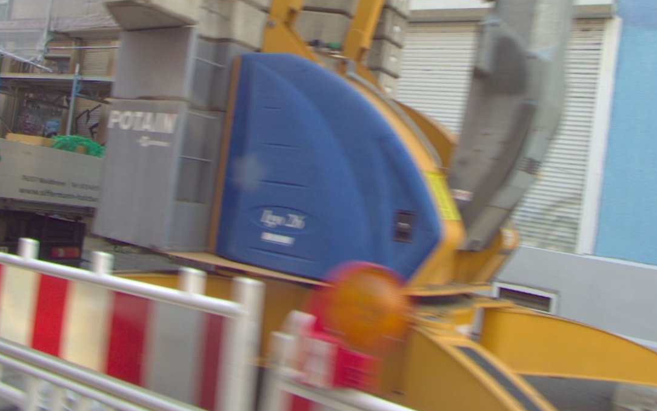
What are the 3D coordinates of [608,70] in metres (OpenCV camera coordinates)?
(3.17, -1.47, 6.79)

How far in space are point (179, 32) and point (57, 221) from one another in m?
3.85

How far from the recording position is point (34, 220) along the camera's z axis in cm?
647

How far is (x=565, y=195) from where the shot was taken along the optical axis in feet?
22.8

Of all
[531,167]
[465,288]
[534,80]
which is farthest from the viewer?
[465,288]

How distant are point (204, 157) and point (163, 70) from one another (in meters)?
0.62

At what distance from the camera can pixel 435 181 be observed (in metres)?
3.42

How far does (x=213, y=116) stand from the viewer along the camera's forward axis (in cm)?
401

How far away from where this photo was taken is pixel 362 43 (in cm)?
491

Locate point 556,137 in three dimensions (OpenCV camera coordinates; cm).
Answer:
(144, -42, 379)

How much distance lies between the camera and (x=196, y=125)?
4.08m

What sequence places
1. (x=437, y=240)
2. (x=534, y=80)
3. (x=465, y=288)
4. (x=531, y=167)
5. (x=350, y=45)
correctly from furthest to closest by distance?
1. (x=350, y=45)
2. (x=465, y=288)
3. (x=531, y=167)
4. (x=534, y=80)
5. (x=437, y=240)

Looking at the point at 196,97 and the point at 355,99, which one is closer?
the point at 355,99

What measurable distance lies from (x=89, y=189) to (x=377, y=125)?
3966mm

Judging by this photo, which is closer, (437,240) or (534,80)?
(437,240)

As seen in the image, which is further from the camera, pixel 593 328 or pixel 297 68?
pixel 593 328

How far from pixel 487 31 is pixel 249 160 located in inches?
62.8

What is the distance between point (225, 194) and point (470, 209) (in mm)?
1549

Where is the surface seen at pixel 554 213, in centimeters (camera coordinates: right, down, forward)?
(262, 8, 700)

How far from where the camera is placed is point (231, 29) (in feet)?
13.1

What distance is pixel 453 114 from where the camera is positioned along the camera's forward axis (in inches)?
301

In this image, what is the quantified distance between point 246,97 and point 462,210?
1.51 meters

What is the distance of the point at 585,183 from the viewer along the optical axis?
22.5 feet
